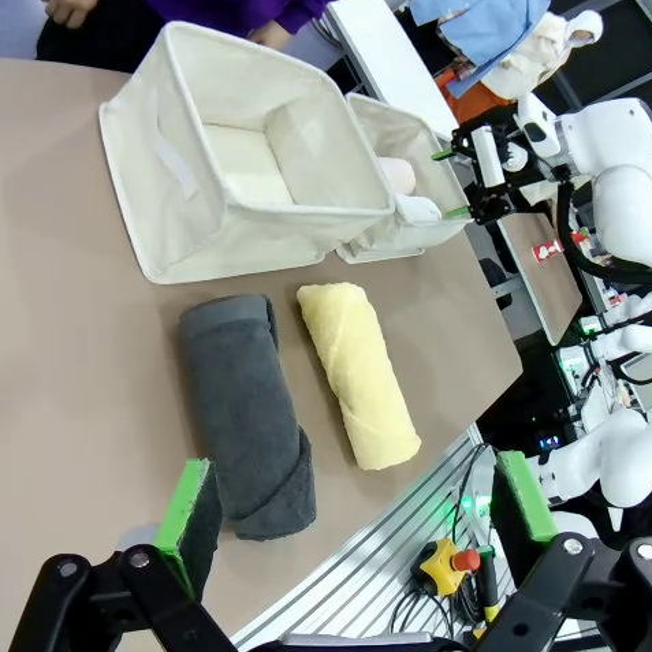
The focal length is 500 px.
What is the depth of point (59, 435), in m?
0.32
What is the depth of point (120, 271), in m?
0.41
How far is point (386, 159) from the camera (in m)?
0.83
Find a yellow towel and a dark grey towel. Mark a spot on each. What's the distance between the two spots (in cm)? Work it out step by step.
Yellow towel: pixel (339, 316), depth ≈ 54.7 cm
Dark grey towel: pixel (254, 439), depth ≈ 38.4 cm
Difference across the image ≈ 12.1 cm
Depth difference = 54.7 - 38.4 = 16.3 cm
Straight-line distance = sqrt(difference across the image^2 + depth difference^2) = sqrt(12.1^2 + 16.3^2) = 20.3 cm
